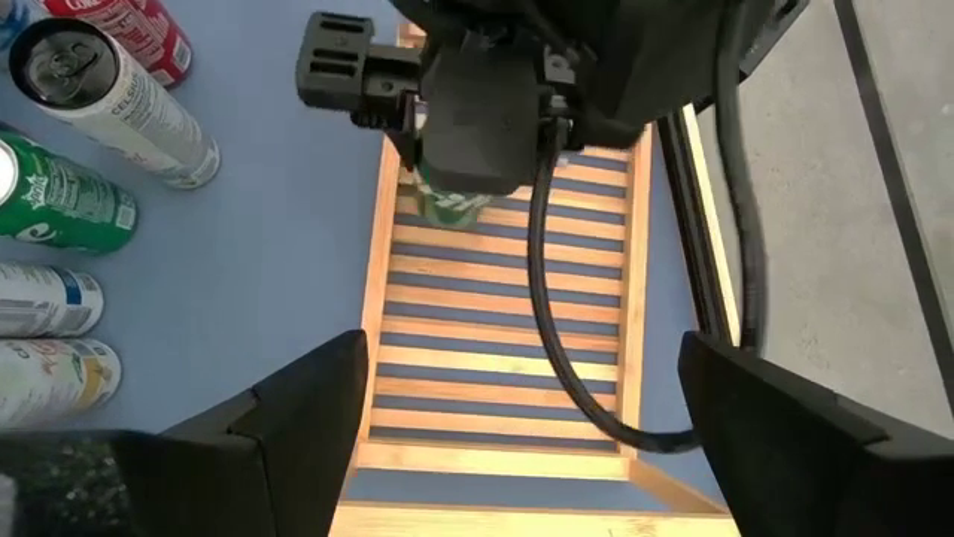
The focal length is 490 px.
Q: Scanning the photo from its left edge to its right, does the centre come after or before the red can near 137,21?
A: after
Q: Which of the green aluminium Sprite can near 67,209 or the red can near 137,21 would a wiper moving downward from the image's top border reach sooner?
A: the red can
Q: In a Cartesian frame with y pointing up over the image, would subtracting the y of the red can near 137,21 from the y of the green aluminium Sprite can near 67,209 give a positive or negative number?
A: negative
